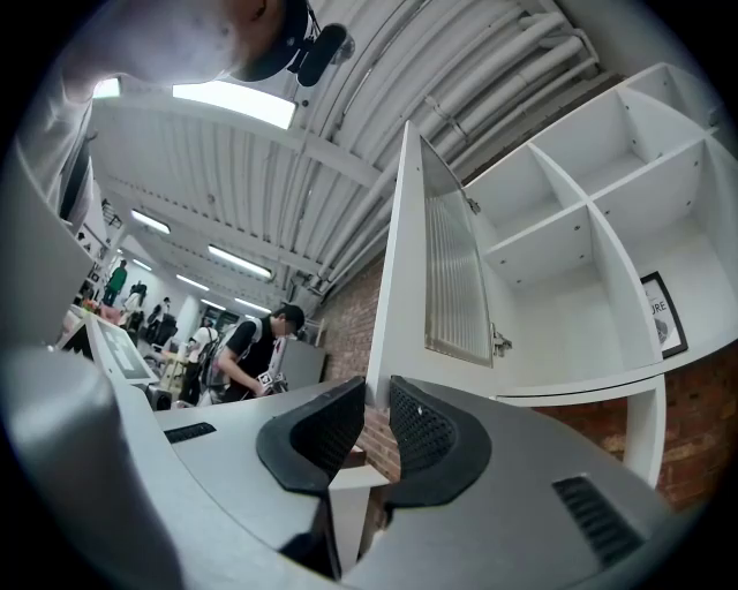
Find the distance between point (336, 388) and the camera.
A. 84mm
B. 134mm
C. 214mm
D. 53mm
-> A.
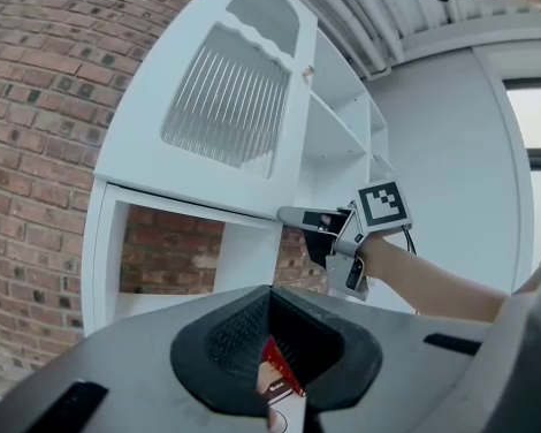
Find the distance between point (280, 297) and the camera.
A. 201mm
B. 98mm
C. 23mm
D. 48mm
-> B.
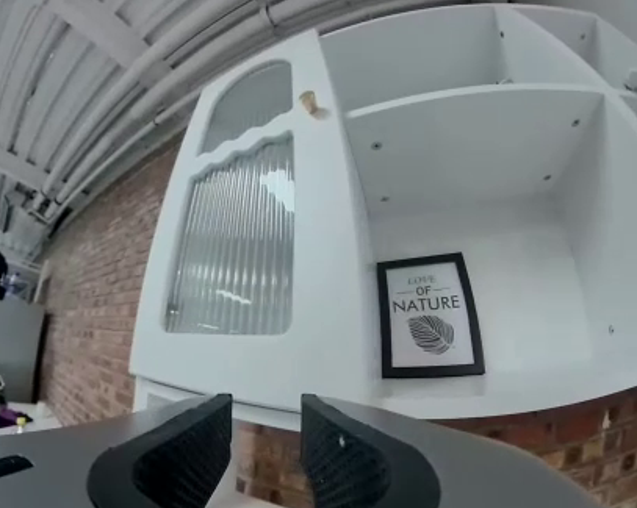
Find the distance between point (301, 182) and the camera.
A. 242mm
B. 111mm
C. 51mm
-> A.
